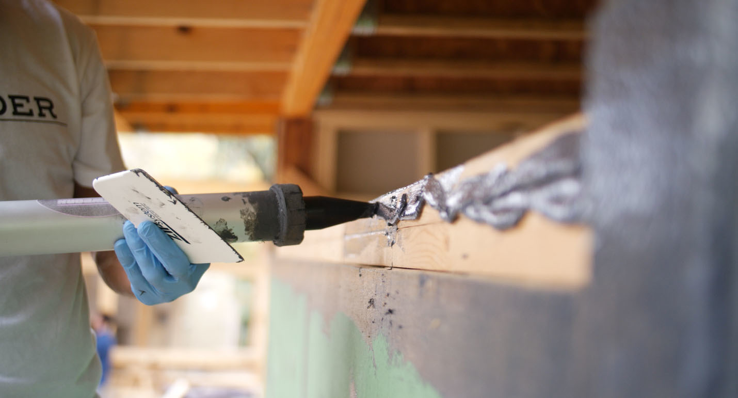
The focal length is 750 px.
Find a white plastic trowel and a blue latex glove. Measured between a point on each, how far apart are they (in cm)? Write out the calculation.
White plastic trowel: pixel (164, 215), depth ≈ 68.8 cm
Blue latex glove: pixel (156, 264), depth ≈ 78.6 cm
Gap across the image ≈ 6.5 cm
Depth gap = 78.6 - 68.8 = 9.8 cm
Distance = sqrt(gap across the image^2 + depth gap^2) = sqrt(6.5^2 + 9.8^2) = 11.8 cm
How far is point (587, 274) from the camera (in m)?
0.416
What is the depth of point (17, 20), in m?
0.921
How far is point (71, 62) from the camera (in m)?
0.942
